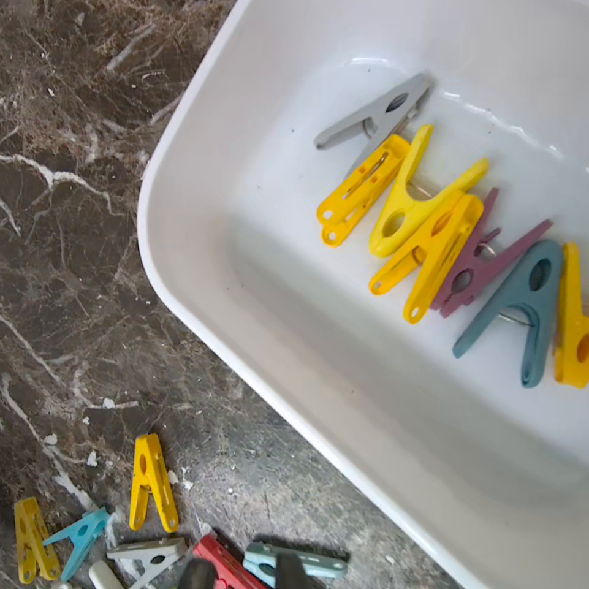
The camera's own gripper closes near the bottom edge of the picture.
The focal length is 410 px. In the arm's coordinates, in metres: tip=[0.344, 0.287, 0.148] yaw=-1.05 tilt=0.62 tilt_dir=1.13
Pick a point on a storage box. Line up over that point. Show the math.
Storage box: at (233, 356)
Spot straight below the gripper: (244, 579)
Gap right in the image ~ -0.032 m
Gap up in the image ~ 0.048 m
Image right, in the arm's axes = (cos(yaw), sin(yaw)) = (cos(-1.05), sin(-1.05)) = (0.498, -0.867)
Image up, in the arm's axes = (-sin(yaw), cos(yaw)) = (0.867, 0.498)
Move = gap right * image right + gap up * image up = -0.032 * (0.498, -0.867) + 0.048 * (0.867, 0.498) = (0.026, 0.052) m
Goal = tip + move = (0.344, 0.287) + (0.026, 0.052) = (0.370, 0.339) m
Length of the move = sqrt(0.026**2 + 0.052**2) = 0.058 m
Already lined up (within 0.02 m)? 0.058 >= 0.02, so no
